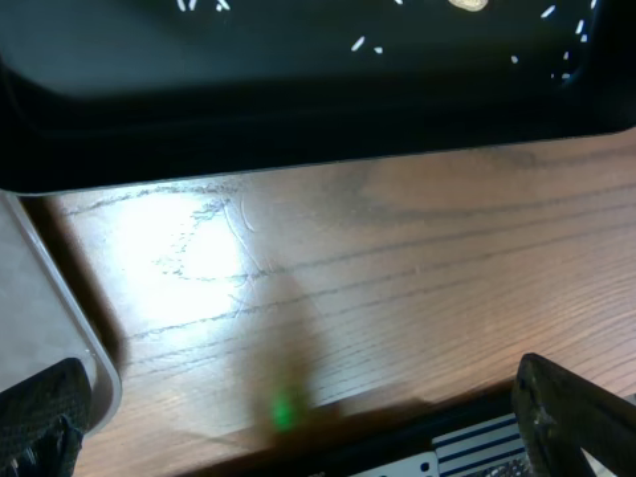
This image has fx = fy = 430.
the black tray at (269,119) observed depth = 19 cm
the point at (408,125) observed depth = 19 cm
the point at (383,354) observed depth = 28 cm
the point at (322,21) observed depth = 17 cm
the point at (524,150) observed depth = 23 cm
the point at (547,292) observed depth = 29 cm
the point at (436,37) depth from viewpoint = 19 cm
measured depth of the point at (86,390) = 10 cm
